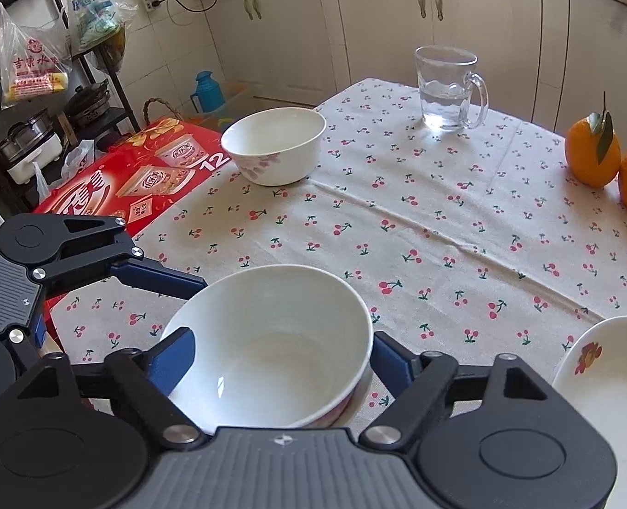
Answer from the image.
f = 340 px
Guess how far point (170, 89) is from the lens. [m] Round it. About 1.51 m
What depth would a depth sensor at the camera report for point (29, 457) (m)? Round it. About 0.04 m
If I'm looking through this camera, how far away is point (157, 117) (m)? Round it. About 1.52 m
How far is point (410, 320) from where the picture was taken (m)? Round it. About 0.23 m
Measure the straight-line distance from point (170, 89) to point (179, 100). [m] Round it. About 0.08 m
